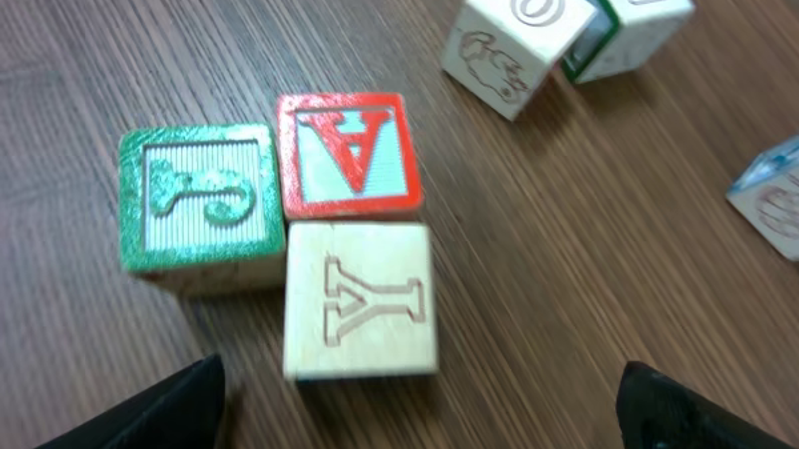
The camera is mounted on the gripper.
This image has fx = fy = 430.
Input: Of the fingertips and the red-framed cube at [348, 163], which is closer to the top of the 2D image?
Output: The red-framed cube at [348, 163] is nearer the top of the 2D image than the fingertips.
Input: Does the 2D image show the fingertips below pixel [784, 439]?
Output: No.
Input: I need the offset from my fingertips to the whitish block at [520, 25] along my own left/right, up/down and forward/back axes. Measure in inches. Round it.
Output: The arm brings its fingertips to the whitish block at [520, 25] by translating the gripper 1 inch to the right, 3 inches up and 2 inches forward.
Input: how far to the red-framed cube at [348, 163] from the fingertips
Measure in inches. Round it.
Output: The Euclidean distance from the gripper fingertips to the red-framed cube at [348, 163] is 2 inches.
